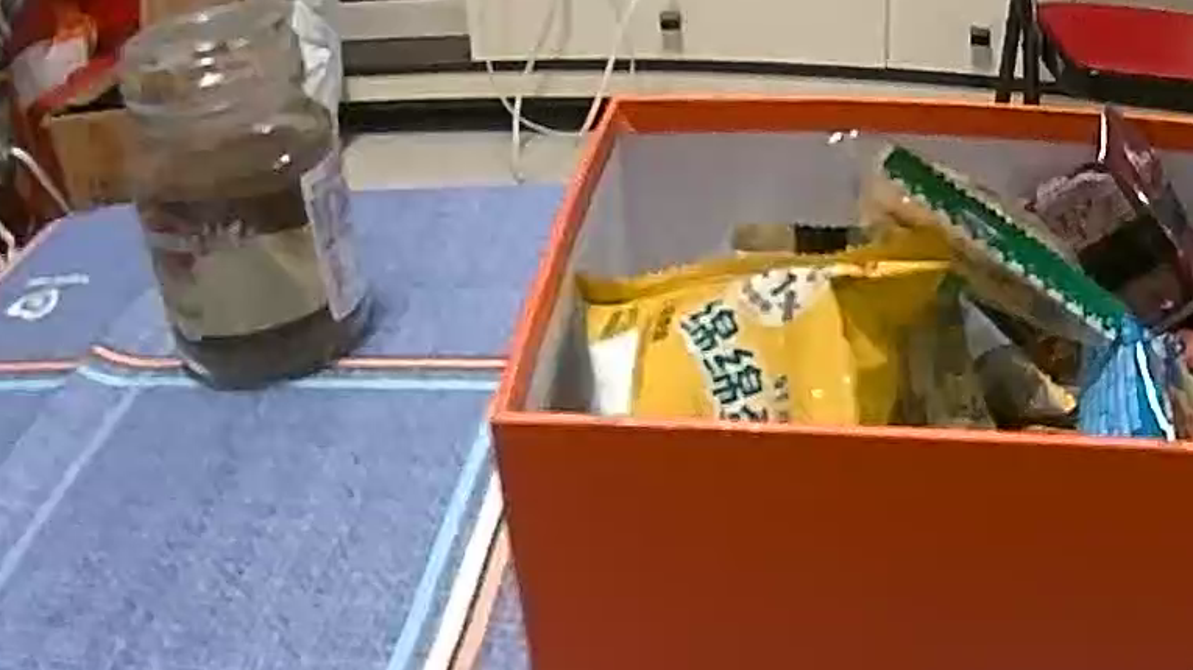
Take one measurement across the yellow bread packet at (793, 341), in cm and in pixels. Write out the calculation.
Physical size ~ 7.6 cm
Edge pixels: (591, 368), (919, 325)
Size in the image = sqrt((919 - 591)**2 + (368 - 325)**2) = 331 px
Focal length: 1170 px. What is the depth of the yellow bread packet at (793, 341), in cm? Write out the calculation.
Distance = focal length * physical size / size in the image = 1170 * 7.6 / 331 = 26.9 cm
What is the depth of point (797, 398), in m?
0.239
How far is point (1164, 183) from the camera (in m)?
0.307
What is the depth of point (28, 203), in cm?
140.3
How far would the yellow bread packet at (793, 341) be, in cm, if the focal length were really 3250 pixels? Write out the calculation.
Distance = focal length * physical size / size in the image = 3250 * 7.6 / 331 = 74.6 cm
